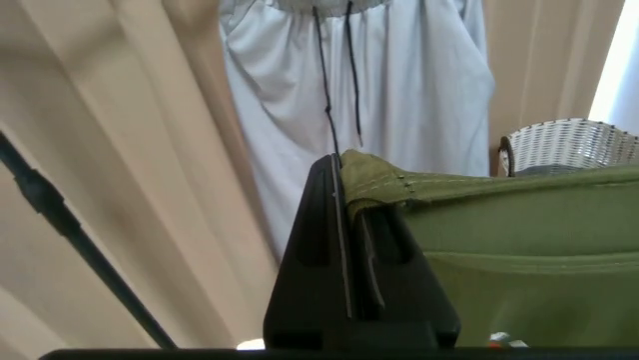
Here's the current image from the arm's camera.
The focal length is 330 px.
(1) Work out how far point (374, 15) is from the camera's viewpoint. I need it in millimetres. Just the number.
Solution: 394
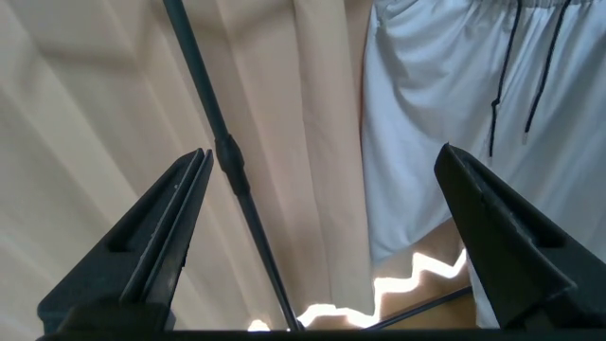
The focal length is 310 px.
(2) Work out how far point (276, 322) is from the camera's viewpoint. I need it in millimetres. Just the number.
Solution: 1005
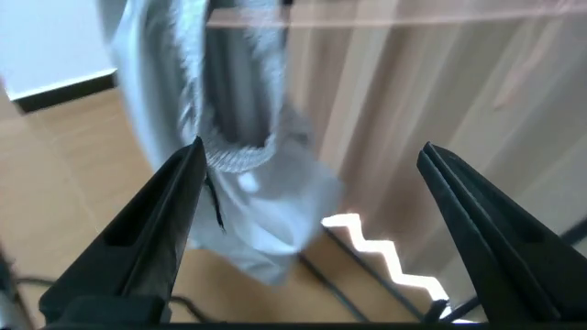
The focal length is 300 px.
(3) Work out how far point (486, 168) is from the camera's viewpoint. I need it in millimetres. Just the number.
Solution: 724
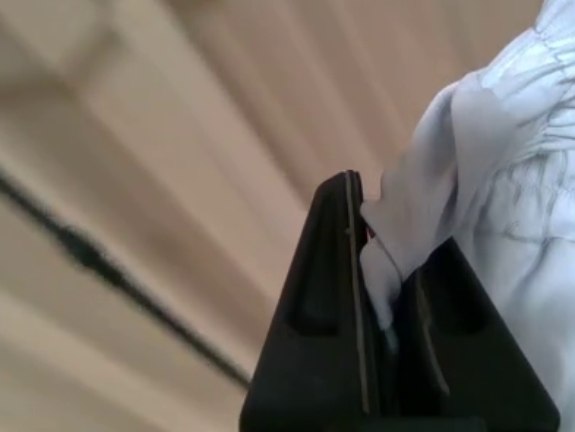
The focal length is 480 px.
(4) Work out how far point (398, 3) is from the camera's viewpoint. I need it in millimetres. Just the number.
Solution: 720
